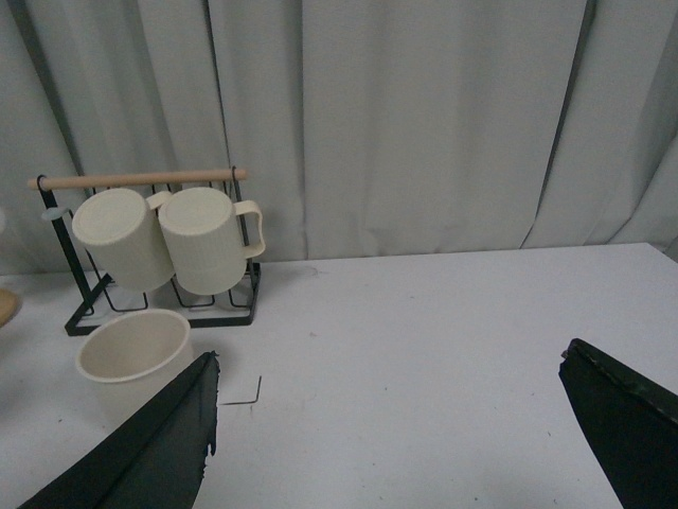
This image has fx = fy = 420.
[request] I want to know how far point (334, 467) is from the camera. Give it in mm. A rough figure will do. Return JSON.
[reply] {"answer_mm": 361}
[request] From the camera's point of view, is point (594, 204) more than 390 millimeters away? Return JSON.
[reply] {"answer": true}
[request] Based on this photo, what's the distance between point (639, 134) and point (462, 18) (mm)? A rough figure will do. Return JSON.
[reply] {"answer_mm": 294}
